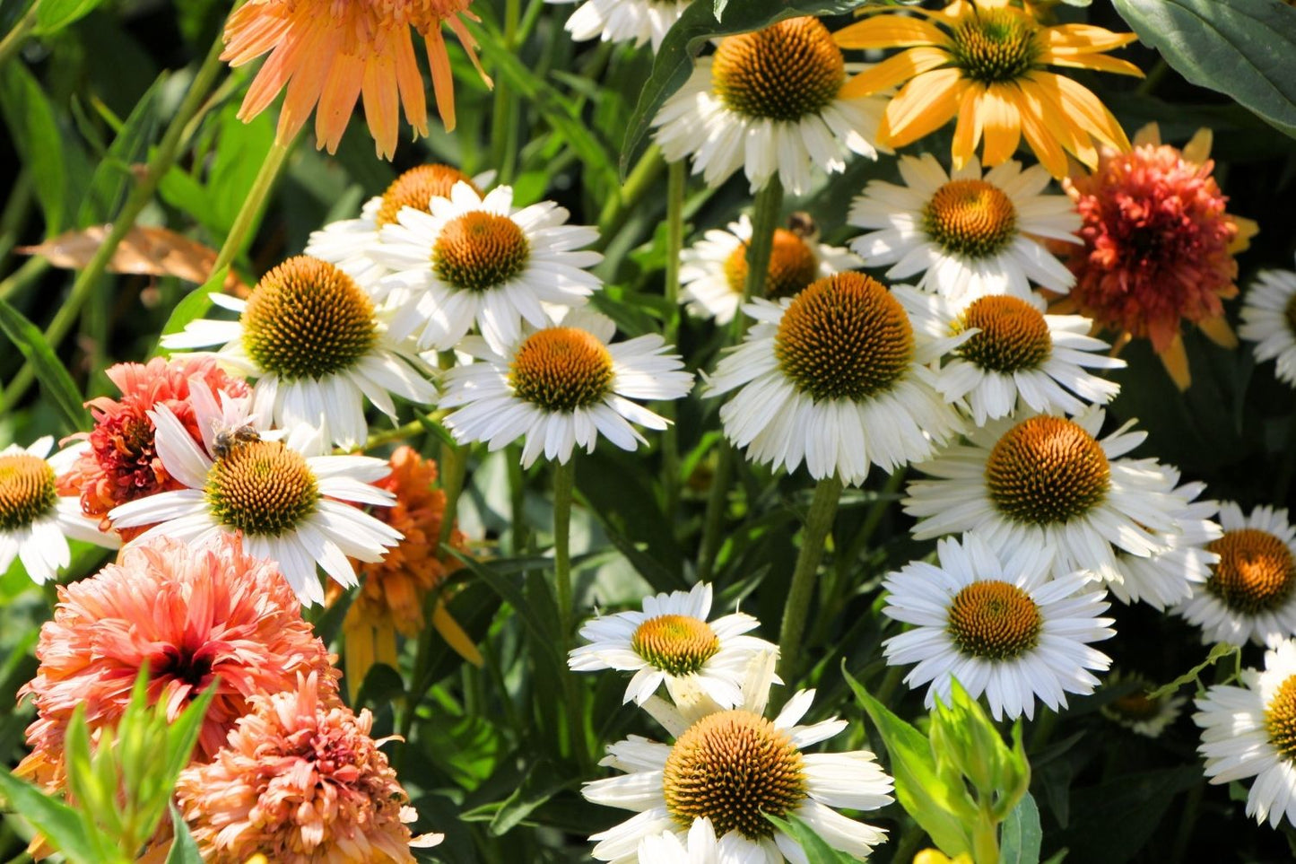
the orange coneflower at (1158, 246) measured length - 7.5 centimetres
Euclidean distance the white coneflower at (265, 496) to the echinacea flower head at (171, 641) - 6.1 centimetres
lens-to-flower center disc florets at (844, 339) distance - 54.6 centimetres
